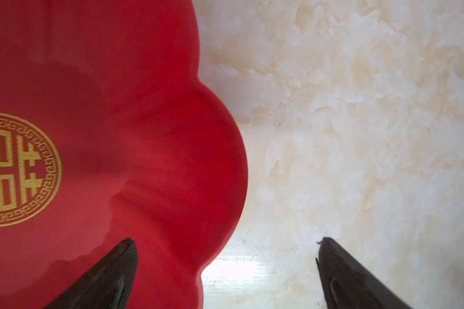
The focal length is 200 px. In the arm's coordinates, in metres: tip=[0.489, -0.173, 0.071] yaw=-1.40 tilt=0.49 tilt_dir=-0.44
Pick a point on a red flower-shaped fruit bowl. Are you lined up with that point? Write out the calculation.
Red flower-shaped fruit bowl: at (90, 148)
Where the gripper would land: (204, 208)
Gap right in the image ≈ -0.068 m
Gap up in the image ≈ 0.044 m
Image right, in the arm's axes = (cos(yaw), sin(yaw)) = (cos(-1.40), sin(-1.40)) = (0.170, -0.985)
Image up, in the arm's axes = (-sin(yaw), cos(yaw)) = (0.985, 0.170)
Move = gap right × image right + gap up × image up = -0.068 × (0.170, -0.985) + 0.044 × (0.985, 0.170) = (0.032, 0.074) m
New position = tip + move = (0.489, -0.173) + (0.032, 0.074) = (0.521, -0.099) m
Length of the move = √(0.032² + 0.074²) = 0.081 m
Lined up (within 0.02 m)? 0.081 ≥ 0.02, so no
